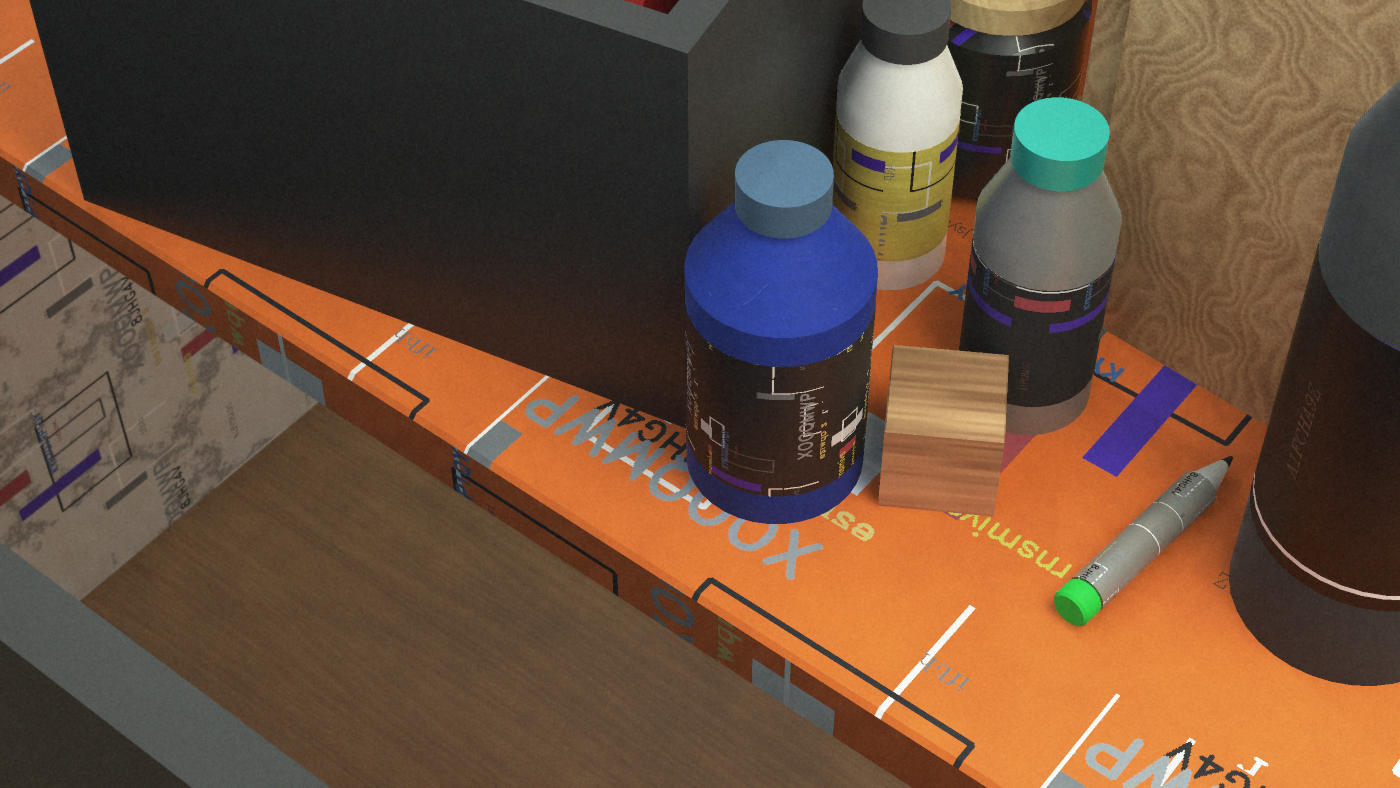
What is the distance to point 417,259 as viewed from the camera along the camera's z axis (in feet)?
2.676

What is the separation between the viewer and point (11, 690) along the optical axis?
23.16 inches

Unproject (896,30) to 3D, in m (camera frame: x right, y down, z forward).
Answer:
(0.066, -0.122, 0.776)

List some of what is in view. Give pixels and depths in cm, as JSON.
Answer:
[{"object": "bottle", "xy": [778, 342], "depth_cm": 71.5}]

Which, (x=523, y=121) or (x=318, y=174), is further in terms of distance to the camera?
(x=318, y=174)

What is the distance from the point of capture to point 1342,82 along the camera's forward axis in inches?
27.53

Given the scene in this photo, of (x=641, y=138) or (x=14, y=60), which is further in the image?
(x=14, y=60)

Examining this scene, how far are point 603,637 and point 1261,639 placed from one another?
1073 mm

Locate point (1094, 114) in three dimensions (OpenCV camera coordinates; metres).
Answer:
(0.126, -0.089, 0.738)

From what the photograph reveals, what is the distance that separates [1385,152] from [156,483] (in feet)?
4.448

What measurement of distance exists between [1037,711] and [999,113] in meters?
0.233

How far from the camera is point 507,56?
2.365 feet

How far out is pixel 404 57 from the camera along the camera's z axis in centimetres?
74.4

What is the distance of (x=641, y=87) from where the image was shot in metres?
0.703

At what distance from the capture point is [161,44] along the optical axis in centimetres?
79.8

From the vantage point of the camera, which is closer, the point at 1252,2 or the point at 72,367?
the point at 1252,2

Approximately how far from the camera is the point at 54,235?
1.586 metres

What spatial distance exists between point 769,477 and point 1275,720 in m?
0.178
